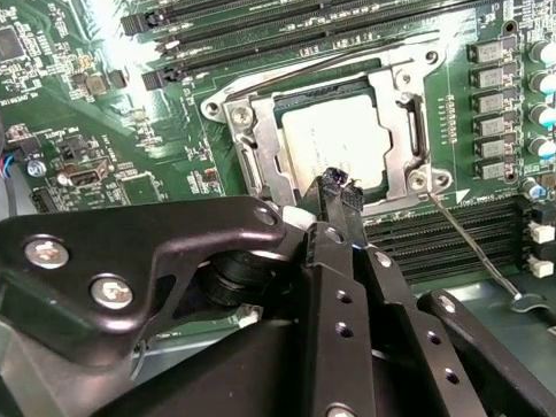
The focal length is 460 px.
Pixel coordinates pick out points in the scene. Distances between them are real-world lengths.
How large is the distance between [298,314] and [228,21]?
13.1 centimetres

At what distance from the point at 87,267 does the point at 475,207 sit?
0.188 m

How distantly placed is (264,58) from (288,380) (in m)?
0.144

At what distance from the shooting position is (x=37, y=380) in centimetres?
6.7

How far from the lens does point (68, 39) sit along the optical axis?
0.190 metres

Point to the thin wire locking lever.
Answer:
(472, 244)

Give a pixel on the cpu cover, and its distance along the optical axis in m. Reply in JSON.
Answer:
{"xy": [265, 147], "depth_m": 0.199}

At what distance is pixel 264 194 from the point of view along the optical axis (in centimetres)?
21.0

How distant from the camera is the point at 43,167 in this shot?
0.214m

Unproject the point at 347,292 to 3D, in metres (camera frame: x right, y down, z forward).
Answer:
(0.015, 0.018, 0.097)

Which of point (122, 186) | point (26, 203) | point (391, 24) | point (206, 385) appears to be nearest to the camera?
point (206, 385)

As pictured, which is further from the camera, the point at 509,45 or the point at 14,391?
the point at 509,45

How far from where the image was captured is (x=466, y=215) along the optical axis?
21.7 centimetres

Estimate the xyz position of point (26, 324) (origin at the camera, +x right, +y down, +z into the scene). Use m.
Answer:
(-0.038, 0.018, 0.069)

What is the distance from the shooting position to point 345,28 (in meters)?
0.182

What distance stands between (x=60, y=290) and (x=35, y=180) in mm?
171

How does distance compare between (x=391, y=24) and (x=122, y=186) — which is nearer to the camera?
(x=391, y=24)

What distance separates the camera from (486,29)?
0.595 feet

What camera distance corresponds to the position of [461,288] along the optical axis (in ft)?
0.774
